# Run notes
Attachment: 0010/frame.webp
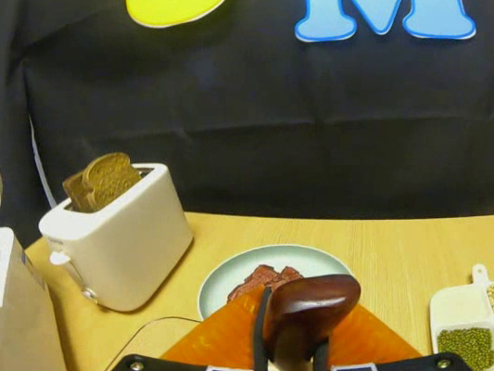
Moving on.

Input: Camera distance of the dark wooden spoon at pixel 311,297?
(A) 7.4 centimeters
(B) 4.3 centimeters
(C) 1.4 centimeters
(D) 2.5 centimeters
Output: (A) 7.4 centimeters
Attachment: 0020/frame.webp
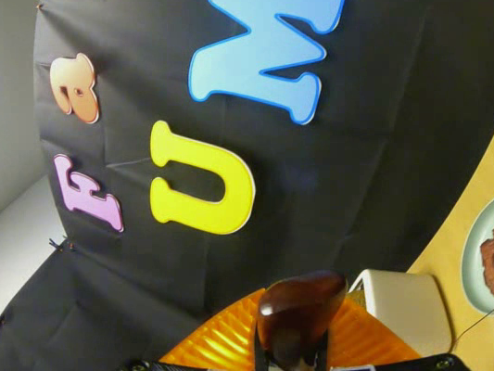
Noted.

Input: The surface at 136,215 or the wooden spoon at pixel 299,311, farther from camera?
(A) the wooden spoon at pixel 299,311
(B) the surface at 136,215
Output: (B) the surface at 136,215
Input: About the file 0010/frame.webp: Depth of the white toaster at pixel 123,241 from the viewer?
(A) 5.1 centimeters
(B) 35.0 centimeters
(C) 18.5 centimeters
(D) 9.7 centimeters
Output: (B) 35.0 centimeters
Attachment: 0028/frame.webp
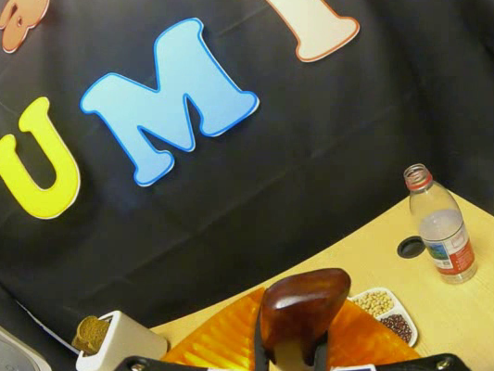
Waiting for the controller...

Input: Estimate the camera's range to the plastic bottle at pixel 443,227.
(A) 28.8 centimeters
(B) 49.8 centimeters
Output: (A) 28.8 centimeters
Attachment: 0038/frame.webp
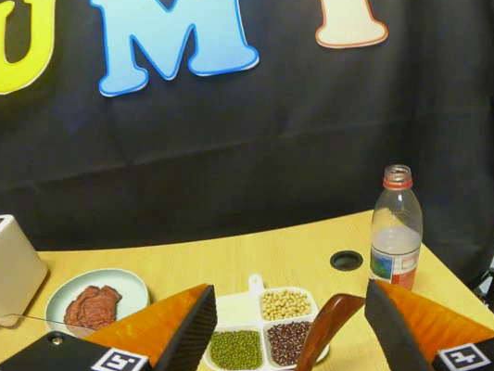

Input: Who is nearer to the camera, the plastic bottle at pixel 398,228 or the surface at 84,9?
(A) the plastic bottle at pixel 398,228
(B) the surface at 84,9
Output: (A) the plastic bottle at pixel 398,228
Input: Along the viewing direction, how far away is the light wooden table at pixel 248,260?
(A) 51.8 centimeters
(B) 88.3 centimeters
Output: (A) 51.8 centimeters
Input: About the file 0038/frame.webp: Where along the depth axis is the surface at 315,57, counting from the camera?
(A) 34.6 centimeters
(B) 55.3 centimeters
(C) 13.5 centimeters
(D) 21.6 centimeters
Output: (B) 55.3 centimeters
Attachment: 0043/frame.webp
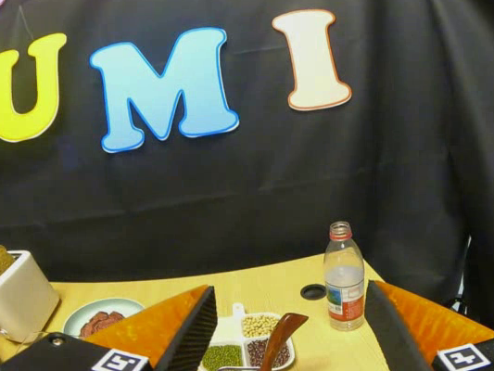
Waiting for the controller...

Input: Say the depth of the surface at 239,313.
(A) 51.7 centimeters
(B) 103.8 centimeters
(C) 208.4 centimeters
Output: (A) 51.7 centimeters
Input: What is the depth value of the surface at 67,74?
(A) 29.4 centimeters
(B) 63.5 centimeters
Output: (B) 63.5 centimeters
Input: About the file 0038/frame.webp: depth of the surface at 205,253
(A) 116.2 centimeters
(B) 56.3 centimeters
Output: (B) 56.3 centimeters
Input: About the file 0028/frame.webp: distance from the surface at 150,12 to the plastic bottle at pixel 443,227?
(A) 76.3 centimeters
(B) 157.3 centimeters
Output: (A) 76.3 centimeters
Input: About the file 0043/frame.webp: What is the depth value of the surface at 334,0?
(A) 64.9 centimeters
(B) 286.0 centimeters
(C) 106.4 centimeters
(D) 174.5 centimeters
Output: (A) 64.9 centimeters
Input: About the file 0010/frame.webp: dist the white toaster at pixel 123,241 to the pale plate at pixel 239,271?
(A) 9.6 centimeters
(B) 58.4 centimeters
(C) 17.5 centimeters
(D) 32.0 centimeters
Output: (C) 17.5 centimeters
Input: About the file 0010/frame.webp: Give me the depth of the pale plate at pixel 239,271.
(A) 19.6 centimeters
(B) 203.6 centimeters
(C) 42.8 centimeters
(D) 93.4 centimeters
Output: (C) 42.8 centimeters
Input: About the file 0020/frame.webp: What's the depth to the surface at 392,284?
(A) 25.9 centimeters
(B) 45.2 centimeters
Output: (B) 45.2 centimeters
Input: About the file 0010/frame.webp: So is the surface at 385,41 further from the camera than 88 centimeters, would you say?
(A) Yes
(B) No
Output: (B) No
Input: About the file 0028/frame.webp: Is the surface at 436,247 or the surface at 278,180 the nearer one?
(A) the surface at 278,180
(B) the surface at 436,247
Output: (B) the surface at 436,247
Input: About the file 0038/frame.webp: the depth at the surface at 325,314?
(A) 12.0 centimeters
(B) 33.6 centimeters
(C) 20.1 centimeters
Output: (C) 20.1 centimeters
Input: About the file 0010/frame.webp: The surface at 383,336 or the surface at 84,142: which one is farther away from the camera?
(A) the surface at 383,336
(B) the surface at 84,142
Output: (B) the surface at 84,142
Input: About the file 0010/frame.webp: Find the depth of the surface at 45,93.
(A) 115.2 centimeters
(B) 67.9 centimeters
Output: (B) 67.9 centimeters
